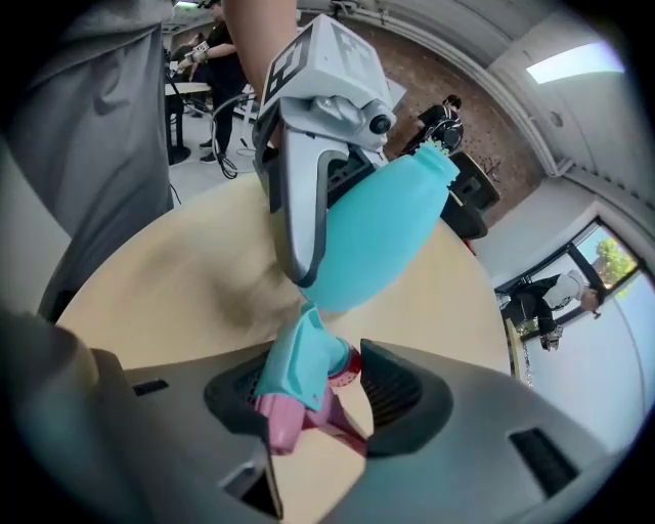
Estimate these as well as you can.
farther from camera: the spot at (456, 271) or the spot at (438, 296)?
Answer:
the spot at (456, 271)
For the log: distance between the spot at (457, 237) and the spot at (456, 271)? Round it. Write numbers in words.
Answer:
thirty-one centimetres
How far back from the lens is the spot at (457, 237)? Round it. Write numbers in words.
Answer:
sixty-two centimetres
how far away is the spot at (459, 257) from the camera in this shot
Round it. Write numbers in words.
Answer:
fifty-one centimetres
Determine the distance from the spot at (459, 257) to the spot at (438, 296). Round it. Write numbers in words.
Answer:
thirty-four centimetres
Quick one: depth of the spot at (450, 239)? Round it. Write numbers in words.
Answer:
fifty-five centimetres
